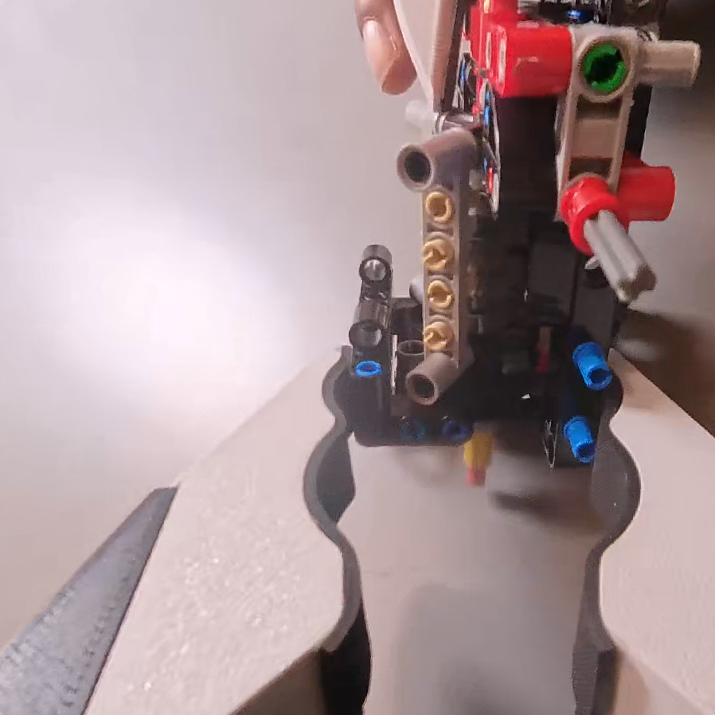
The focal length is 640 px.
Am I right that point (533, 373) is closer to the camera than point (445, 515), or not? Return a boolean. True
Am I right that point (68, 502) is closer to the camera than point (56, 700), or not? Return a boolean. False
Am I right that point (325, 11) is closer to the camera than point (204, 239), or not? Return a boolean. False
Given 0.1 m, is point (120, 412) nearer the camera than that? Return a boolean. False
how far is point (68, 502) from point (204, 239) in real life roughly 0.106 m
